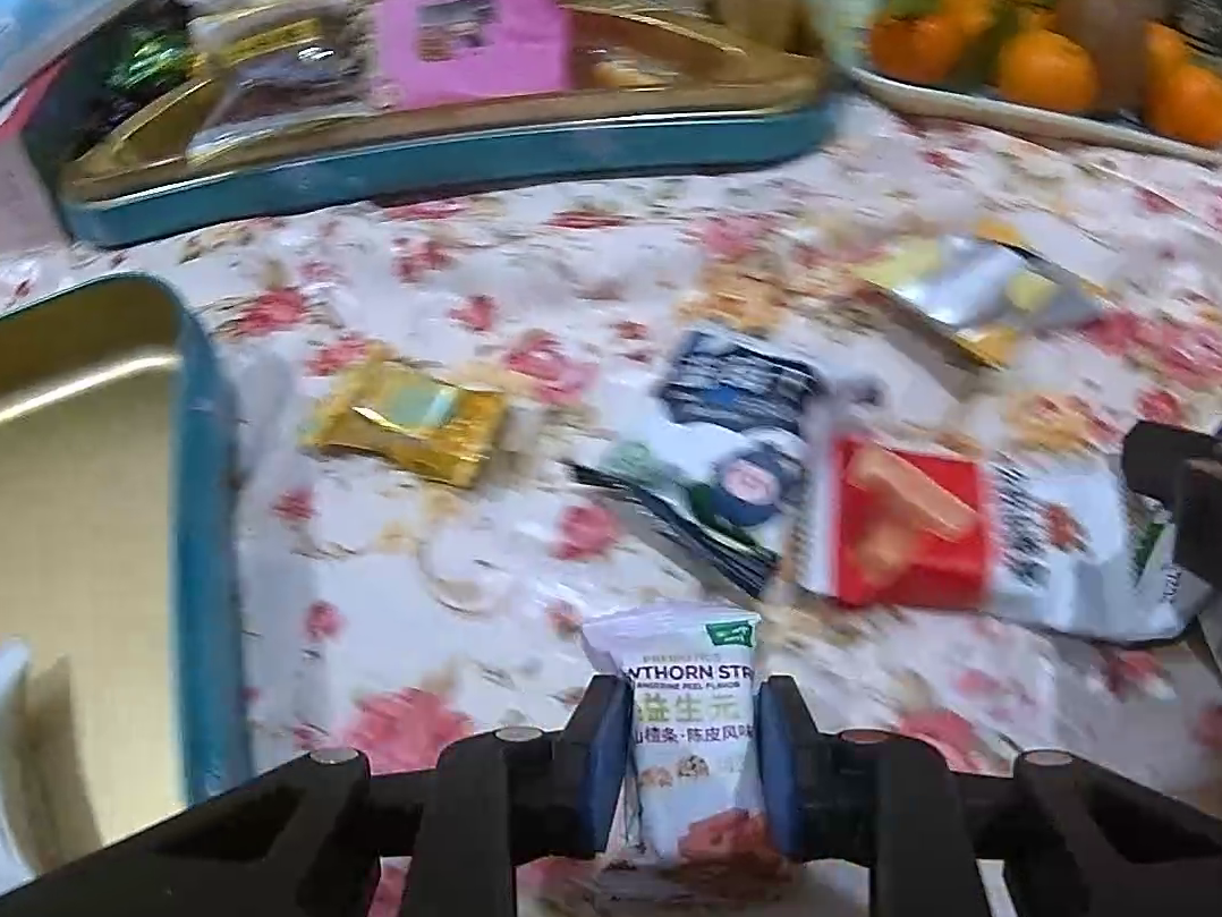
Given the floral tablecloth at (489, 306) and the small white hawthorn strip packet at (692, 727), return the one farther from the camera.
the floral tablecloth
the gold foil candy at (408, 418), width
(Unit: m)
0.024m
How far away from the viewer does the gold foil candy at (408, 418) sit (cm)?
19.3cm
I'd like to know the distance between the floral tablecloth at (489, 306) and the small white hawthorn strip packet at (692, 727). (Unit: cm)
14.3cm
